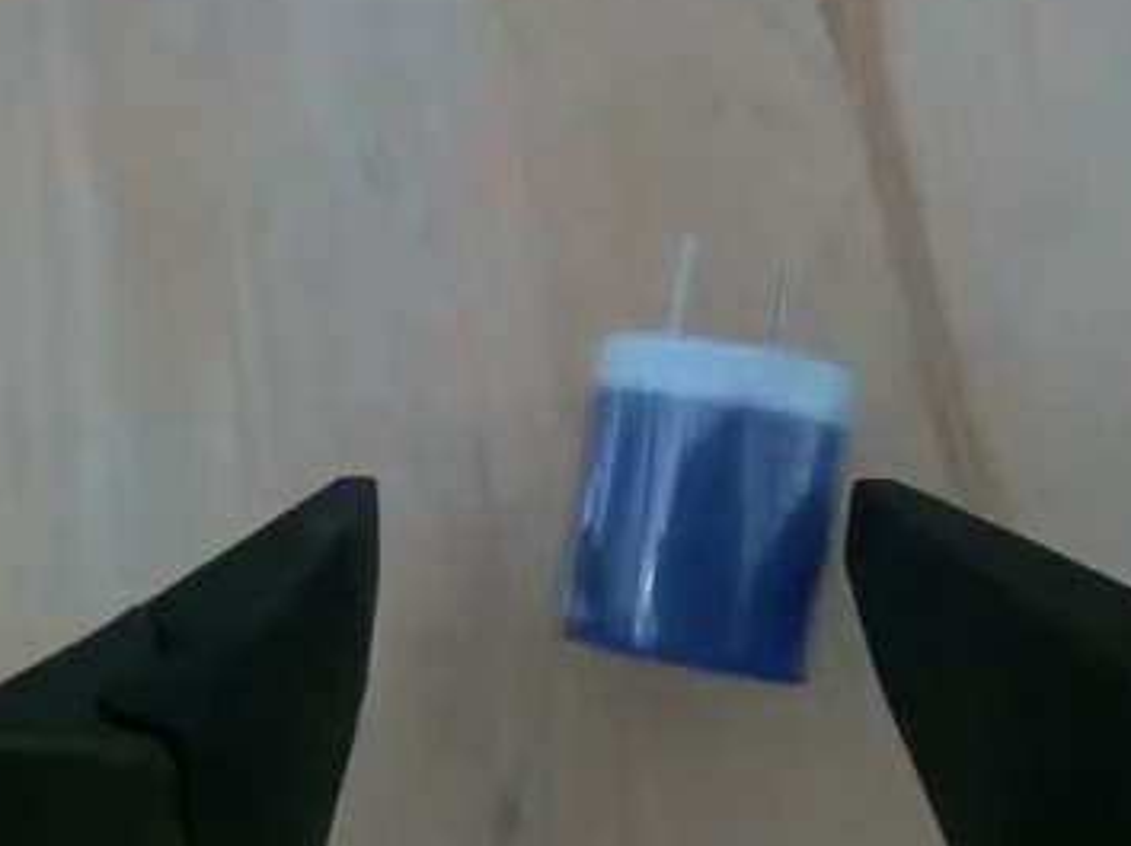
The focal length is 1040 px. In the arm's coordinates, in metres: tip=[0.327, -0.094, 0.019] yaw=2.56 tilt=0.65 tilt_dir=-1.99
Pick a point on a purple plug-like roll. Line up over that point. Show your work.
Purple plug-like roll: pixel (701, 509)
Going straight down, the gripper lands at: (612, 513)
Offset right in the picture ~ 0.009 m
Offset up in the picture ~ 0.000 m
Picture right, in the arm's axes = (cos(yaw), sin(yaw)) = (cos(2.56), sin(2.56)) = (-0.836, 0.549)
Picture up, in the arm's axes = (-sin(yaw), cos(yaw)) = (-0.549, -0.836)
Move = offset right * picture right + offset up * picture up = 0.009 * (-0.836, 0.549) + 0.000 * (-0.549, -0.836) = (-0.008, 0.005) m
New position = tip + move = (0.327, -0.094) + (-0.008, 0.005) = (0.319, -0.089) m
Length of the move = sqrt((-0.008)**2 + 0.005**2) = 0.009 m
Lined up before moving (within 0.02 m)? 0.009 < 0.02, so yes
